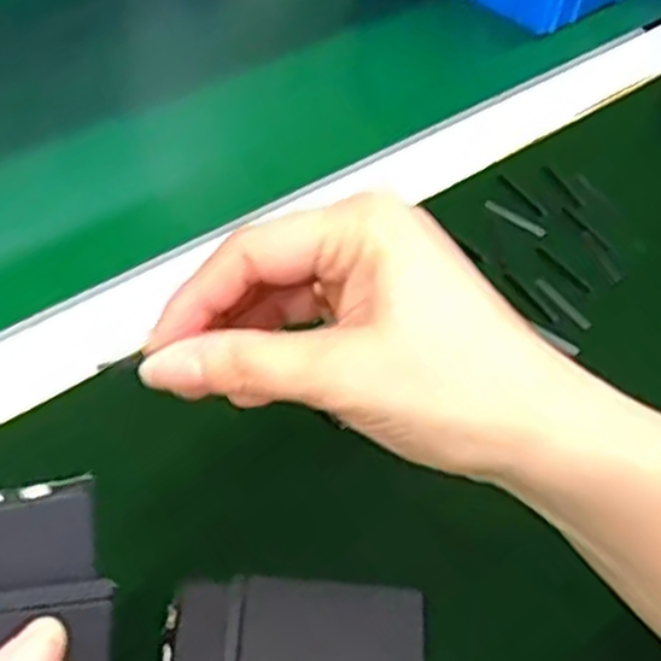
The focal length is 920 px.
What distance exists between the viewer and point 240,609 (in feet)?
1.054

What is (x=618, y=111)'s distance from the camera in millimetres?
561

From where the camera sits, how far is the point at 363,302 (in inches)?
9.91

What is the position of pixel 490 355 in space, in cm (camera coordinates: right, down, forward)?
(4.2, 0.6, 24.4)

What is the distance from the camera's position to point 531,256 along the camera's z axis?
1.528 feet

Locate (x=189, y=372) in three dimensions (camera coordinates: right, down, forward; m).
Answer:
(-0.040, 0.011, 0.261)

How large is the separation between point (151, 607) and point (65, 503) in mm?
95

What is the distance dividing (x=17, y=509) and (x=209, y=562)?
0.351 ft

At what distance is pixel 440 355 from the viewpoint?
0.795 feet

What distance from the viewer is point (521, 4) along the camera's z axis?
62.2 centimetres

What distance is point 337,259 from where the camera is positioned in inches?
10.11

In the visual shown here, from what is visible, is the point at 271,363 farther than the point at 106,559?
No

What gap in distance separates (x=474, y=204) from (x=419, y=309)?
25.4 centimetres

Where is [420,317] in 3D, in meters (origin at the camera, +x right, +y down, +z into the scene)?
(0.024, -0.004, 0.243)

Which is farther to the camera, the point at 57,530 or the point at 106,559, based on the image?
the point at 106,559

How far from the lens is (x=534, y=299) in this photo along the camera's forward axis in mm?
447

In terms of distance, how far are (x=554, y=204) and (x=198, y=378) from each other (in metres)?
0.291

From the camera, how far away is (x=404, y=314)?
244mm

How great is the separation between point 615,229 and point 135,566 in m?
0.298

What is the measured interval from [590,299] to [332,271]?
232 millimetres
